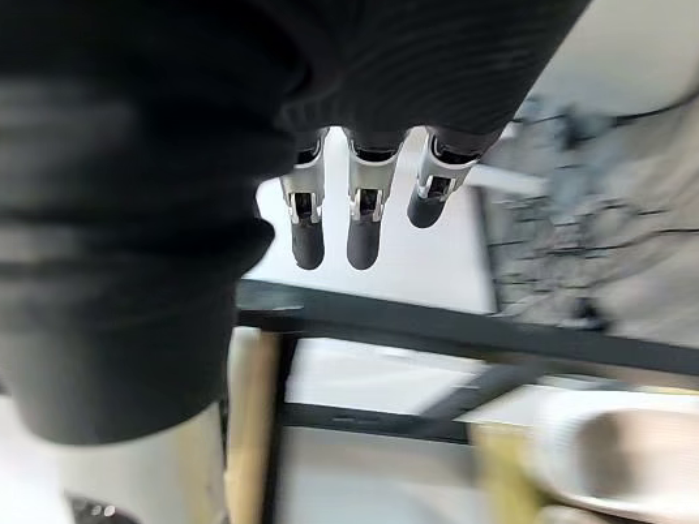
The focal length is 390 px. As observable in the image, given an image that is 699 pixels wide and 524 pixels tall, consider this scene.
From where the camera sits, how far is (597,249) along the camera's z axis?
938mm

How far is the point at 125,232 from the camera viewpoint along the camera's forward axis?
1.71 inches

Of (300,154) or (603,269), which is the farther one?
(603,269)

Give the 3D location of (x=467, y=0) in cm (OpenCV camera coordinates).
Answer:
(1.5, -3.3, 5.1)

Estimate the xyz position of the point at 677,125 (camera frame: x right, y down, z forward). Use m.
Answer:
(0.678, -0.282, 0.838)

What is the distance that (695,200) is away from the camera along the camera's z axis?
30.92 inches

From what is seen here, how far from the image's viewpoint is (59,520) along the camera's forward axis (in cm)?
36.3

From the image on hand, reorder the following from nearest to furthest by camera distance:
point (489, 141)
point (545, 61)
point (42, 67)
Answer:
1. point (42, 67)
2. point (545, 61)
3. point (489, 141)

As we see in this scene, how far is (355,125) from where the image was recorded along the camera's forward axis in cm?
7.3

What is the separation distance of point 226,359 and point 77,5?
0.154 feet

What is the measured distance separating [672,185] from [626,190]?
3.52 inches

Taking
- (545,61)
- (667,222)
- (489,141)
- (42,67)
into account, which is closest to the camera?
(42,67)

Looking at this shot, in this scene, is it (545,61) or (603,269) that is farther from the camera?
(603,269)

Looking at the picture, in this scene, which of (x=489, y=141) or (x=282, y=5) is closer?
(x=282, y=5)

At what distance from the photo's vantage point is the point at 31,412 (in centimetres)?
4.9

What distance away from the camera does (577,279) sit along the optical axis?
980 millimetres

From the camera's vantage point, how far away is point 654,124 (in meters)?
0.877

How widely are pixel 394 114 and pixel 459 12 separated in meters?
0.020

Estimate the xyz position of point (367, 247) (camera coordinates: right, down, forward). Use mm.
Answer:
(8, -7, 180)

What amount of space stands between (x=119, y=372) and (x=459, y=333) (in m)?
0.222

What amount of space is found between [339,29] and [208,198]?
0.027m

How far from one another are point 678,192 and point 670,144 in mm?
110

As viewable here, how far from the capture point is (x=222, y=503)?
0.218ft
